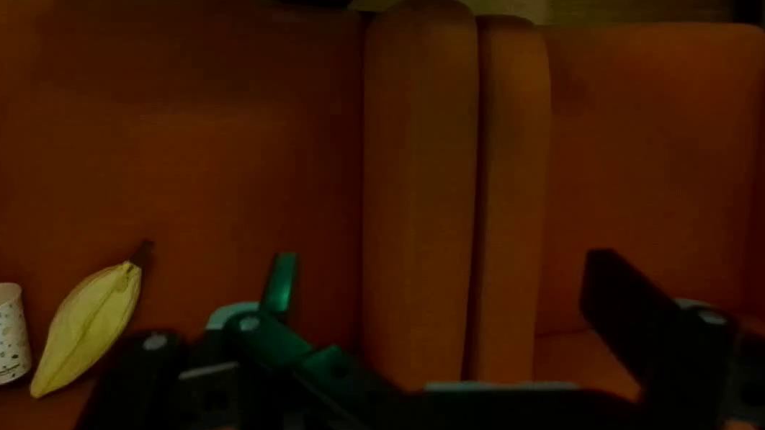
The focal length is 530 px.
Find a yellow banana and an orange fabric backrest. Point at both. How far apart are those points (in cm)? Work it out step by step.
Yellow banana: at (96, 307), depth ≈ 72.0 cm
Orange fabric backrest: at (154, 113), depth ≈ 72.6 cm
Gap in the image plane ≈ 27.7 cm
Depth gap = 72.6 - 72.0 = 0.6 cm
Straight-line distance = √(gap in the image plane² + depth gap²) = √(27.7² + 0.6²) = 27.7 cm
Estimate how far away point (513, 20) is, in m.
0.681
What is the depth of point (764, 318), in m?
0.976
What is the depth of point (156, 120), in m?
0.729
